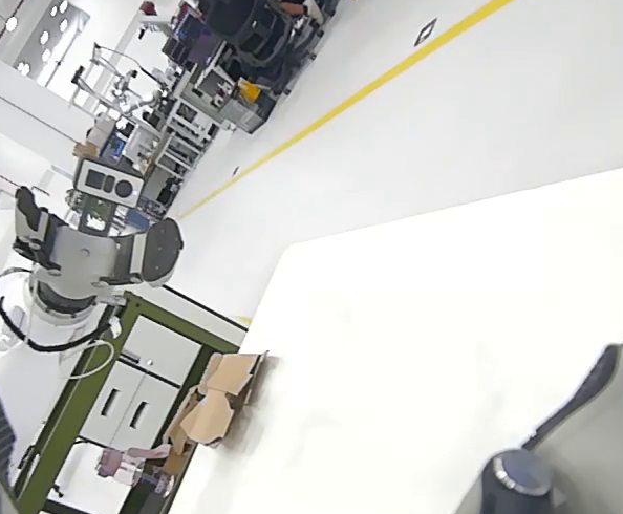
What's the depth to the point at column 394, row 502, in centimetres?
38.3

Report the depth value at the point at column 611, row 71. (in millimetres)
1379

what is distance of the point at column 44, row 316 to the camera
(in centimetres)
45.3

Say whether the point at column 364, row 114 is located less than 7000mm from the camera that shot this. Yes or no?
yes

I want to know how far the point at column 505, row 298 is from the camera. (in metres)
0.407

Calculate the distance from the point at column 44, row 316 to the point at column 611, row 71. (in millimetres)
1491

